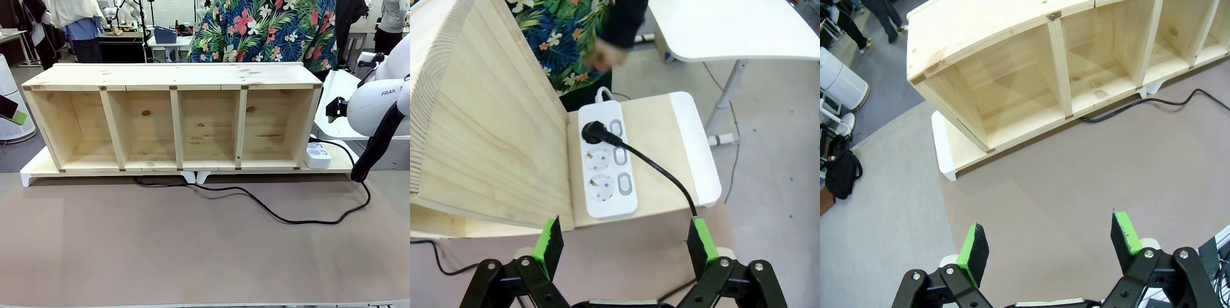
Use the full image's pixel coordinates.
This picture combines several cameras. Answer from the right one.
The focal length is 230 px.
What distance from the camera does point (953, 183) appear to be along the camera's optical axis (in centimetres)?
58.7

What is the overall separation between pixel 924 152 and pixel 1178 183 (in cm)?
167.6

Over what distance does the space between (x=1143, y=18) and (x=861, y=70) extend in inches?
132.70

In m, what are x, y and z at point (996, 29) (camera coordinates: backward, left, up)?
(-0.257, 0.035, 0.158)

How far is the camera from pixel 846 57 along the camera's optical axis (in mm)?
2830

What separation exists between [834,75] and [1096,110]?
2.52 m

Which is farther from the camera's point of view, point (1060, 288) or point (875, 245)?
point (875, 245)

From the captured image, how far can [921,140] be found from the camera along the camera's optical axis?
5.675ft

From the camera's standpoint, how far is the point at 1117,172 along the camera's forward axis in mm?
499

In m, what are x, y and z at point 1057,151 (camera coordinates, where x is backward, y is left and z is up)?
(-0.550, -0.078, 0.015)

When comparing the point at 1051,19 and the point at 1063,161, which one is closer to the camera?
the point at 1051,19

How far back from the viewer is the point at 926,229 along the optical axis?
4.841 feet

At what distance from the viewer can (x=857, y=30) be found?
230.2cm

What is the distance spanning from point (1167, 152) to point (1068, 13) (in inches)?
15.84

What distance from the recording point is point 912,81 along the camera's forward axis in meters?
0.27

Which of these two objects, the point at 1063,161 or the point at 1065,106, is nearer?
the point at 1065,106

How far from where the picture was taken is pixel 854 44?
9.573 ft

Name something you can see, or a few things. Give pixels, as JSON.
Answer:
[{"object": "cable", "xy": [1151, 100]}]
